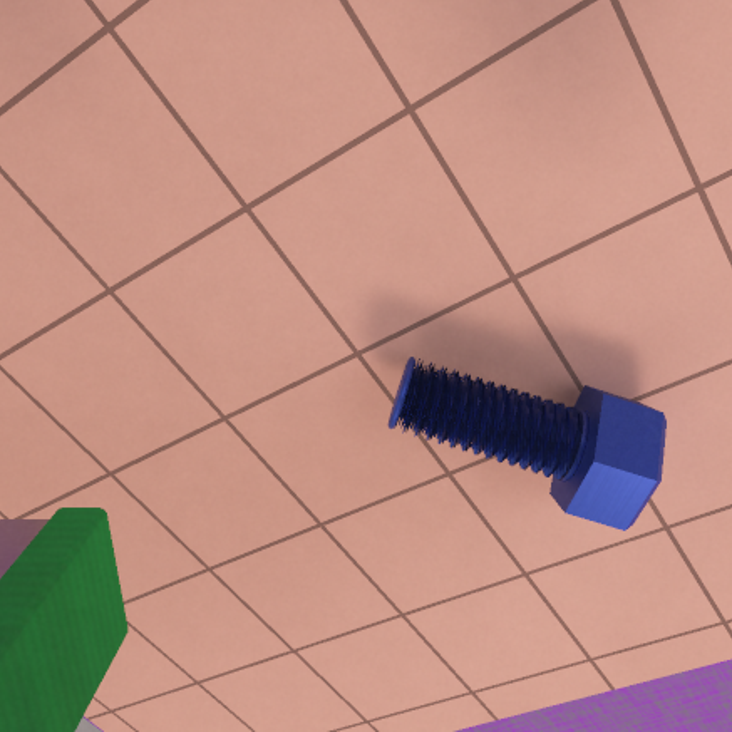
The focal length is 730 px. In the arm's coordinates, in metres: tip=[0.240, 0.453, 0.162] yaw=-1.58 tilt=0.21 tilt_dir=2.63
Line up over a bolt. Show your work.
Bolt: pixel (546, 438)
Spot straight below the gripper: (472, 291)
Gap right in the picture ≈ 0.021 m
Gap up in the picture ≈ -0.028 m
Picture right, in the arm's axes = (cos(yaw), sin(yaw)) = (cos(-1.58), sin(-1.58)) = (-0.009, -1.000)
Picture up, in the arm's axes = (-sin(yaw), cos(yaw)) = (1.000, -0.009)
Move = gap right × picture right + gap up × picture up = 0.021 × (-0.009, -1.000) + (-0.028) × (1.000, -0.009) = (-0.028, -0.021) m
New position = tip + move = (0.240, 0.453) + (-0.028, -0.021) = (0.212, 0.432) m
Length of the move = √((-0.028)² + (-0.021)²) = 0.035 m
Lined up already (within 0.02 m)? 0.035 ≥ 0.02, so no
